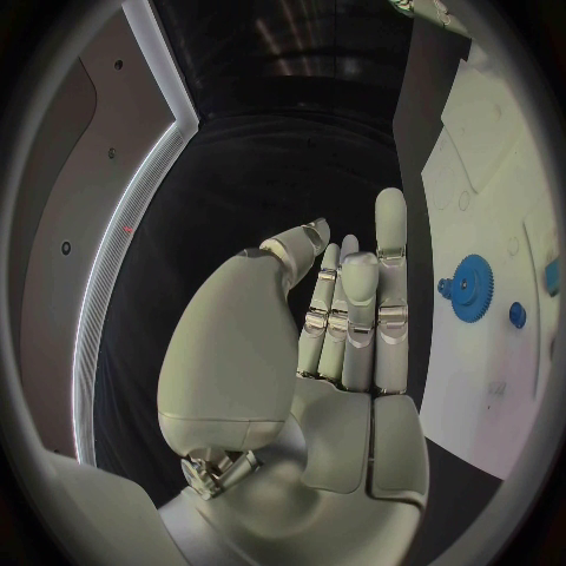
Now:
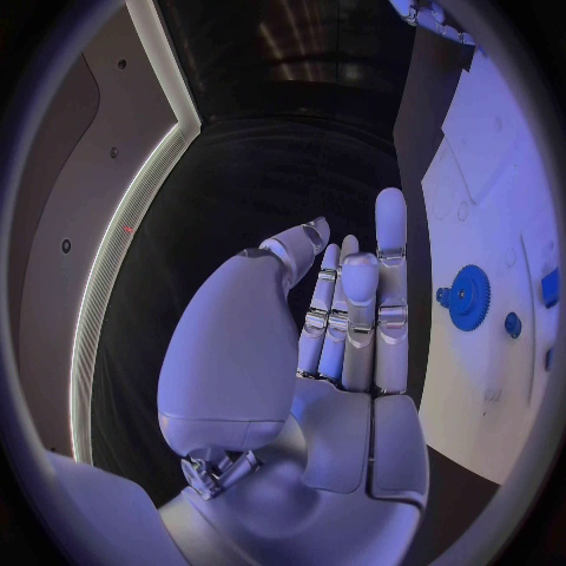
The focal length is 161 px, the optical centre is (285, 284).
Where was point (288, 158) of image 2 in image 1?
[287, 154]
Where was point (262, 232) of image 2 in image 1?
[262, 231]
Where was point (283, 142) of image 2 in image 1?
[282, 138]
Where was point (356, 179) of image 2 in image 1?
[356, 174]
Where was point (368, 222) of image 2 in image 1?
[368, 216]
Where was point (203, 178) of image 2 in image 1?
[202, 176]
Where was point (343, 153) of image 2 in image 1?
[342, 148]
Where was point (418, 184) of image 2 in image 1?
[417, 176]
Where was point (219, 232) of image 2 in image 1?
[219, 230]
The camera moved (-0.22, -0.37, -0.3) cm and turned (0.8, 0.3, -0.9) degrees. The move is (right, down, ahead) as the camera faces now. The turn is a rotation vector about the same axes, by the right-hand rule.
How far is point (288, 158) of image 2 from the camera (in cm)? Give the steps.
In image 1: (287, 154)
Lens distortion: too large to triangulate
Depth ≈ 71.3 cm
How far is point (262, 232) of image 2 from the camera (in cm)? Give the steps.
In image 1: (262, 231)
Lens distortion: too large to triangulate
Depth ≈ 61.9 cm
